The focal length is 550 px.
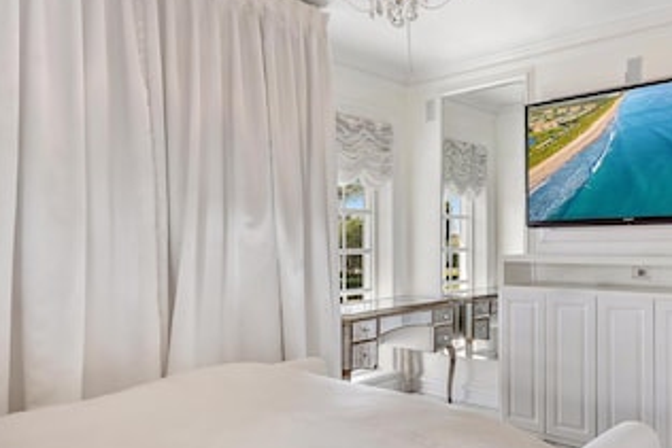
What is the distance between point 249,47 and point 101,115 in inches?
34.4

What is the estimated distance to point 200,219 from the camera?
109 inches

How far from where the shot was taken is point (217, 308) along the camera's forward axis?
276cm

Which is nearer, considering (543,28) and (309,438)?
(309,438)

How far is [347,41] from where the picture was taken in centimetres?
391

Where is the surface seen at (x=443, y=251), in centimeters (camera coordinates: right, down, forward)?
(88, 22, 433)

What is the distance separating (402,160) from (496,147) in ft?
2.81

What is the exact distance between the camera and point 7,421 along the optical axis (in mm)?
1585

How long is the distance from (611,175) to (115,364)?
9.30ft

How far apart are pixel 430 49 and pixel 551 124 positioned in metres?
1.03

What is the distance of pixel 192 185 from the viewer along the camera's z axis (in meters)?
2.72

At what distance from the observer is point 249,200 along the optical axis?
293 cm

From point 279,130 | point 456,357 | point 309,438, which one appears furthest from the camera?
point 456,357

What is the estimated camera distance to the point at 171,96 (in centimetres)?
273

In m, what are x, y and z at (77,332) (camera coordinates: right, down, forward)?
(-0.96, 0.42, 2.31)

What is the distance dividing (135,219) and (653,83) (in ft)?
9.38

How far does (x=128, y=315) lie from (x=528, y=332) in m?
2.16

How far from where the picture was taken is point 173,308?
2658 mm

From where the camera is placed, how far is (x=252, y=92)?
299 cm

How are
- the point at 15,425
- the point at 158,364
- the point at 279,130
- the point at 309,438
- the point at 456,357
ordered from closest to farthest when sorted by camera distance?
the point at 309,438, the point at 15,425, the point at 158,364, the point at 279,130, the point at 456,357

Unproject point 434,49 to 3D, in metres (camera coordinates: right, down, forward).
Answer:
(0.73, -1.24, 3.95)

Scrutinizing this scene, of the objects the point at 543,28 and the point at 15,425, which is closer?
the point at 15,425

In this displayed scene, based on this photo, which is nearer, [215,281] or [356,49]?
[215,281]
